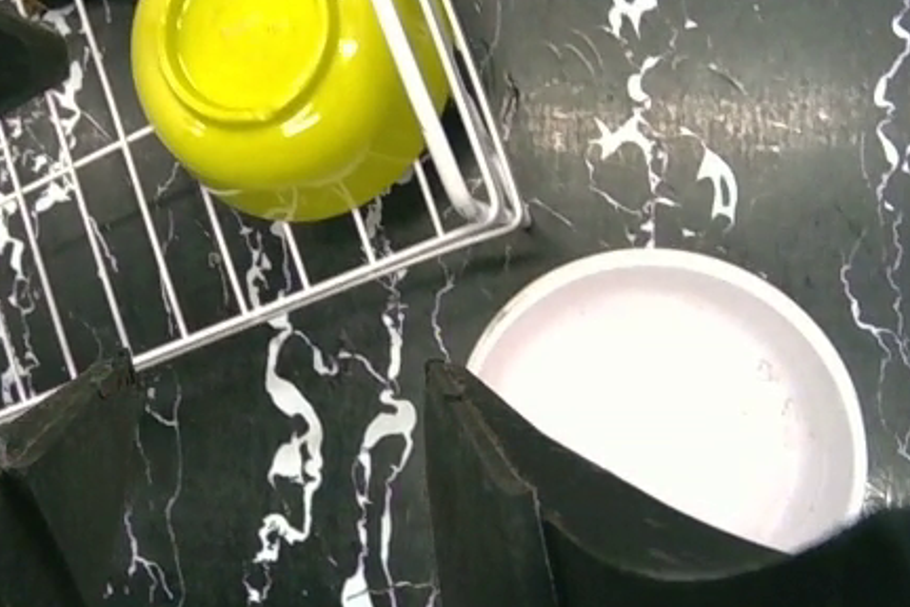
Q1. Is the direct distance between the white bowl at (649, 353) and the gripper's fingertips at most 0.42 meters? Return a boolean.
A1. true

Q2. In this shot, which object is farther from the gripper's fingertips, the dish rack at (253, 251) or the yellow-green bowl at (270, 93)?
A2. dish rack

